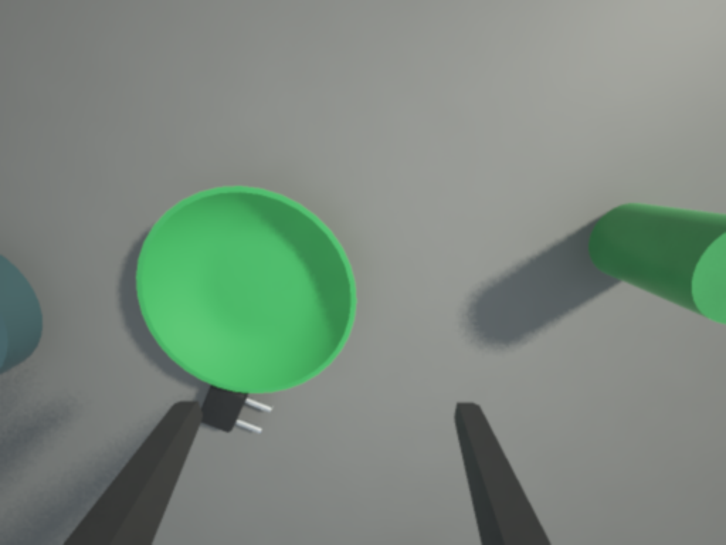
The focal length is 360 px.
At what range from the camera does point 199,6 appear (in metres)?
0.18

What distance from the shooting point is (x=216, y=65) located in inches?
7.55

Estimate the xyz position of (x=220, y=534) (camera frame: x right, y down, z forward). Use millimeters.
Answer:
(-114, 210, 286)

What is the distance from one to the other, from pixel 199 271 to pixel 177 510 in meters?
0.20

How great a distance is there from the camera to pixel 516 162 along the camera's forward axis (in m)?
0.20

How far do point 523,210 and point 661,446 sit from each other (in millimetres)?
209

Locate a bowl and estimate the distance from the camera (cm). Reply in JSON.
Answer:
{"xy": [246, 290], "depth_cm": 22.3}

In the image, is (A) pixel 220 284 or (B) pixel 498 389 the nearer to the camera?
(A) pixel 220 284

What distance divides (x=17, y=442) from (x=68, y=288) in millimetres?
136

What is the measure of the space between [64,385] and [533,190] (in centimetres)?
33.5

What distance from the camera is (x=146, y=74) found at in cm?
19.3

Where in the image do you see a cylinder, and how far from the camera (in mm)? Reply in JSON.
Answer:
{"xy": [665, 254], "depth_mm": 162}

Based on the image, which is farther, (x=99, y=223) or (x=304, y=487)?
(x=304, y=487)

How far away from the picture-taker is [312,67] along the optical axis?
19.2cm

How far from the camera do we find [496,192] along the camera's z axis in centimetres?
20.9

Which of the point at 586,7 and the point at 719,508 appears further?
the point at 719,508

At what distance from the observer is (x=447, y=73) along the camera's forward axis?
0.630ft

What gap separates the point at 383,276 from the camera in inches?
8.83

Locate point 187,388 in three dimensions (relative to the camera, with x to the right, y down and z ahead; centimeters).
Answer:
(-12.2, 8.0, 24.8)

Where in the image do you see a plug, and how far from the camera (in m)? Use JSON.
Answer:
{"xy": [227, 409], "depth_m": 0.236}
